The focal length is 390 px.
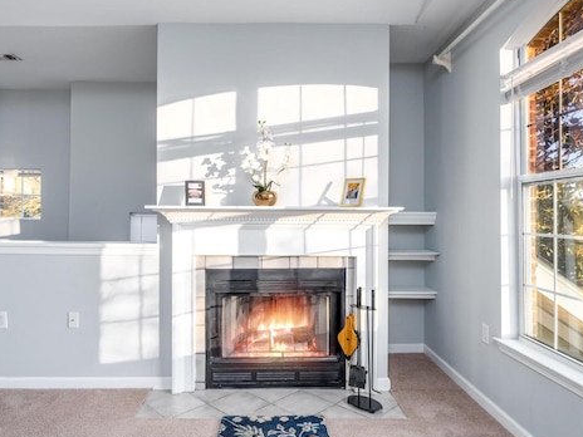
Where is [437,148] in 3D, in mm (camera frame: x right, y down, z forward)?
(1268, -608, 3462)

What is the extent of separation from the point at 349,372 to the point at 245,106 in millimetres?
1974

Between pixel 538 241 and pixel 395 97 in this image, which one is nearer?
pixel 538 241

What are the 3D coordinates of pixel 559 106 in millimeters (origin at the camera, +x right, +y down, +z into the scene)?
(1442, -607, 2167)

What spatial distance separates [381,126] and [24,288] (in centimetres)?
286

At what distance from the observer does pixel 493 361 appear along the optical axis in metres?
2.57

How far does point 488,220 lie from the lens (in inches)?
104

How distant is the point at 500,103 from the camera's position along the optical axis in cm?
249

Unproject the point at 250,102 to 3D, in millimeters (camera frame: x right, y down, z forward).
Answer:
(-299, -845, 2833)

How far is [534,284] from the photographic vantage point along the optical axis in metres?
2.37

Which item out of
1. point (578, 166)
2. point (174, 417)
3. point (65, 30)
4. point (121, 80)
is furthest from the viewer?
point (121, 80)

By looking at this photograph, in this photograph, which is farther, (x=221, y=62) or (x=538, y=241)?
(x=221, y=62)

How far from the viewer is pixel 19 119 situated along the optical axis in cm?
439

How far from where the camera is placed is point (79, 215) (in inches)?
167

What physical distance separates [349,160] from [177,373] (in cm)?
195

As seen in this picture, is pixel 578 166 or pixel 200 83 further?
pixel 200 83

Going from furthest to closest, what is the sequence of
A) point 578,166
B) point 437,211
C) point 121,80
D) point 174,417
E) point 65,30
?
point 121,80
point 437,211
point 65,30
point 174,417
point 578,166

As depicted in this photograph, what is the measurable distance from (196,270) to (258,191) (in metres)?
0.72

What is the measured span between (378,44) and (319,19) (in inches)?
18.4

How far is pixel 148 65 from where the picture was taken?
3704 millimetres

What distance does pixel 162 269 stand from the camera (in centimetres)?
286

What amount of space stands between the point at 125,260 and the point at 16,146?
2761 mm

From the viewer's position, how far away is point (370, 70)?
2.87 meters
